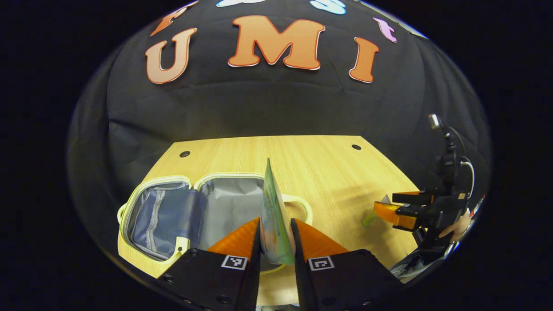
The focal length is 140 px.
From the look of it, the case near (170, 210) is 28 cm from the camera.
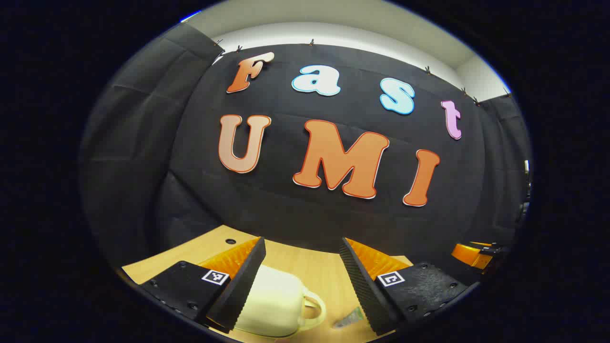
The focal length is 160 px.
From the look of it, the wooden table near (305, 267) is 66 cm from the camera.
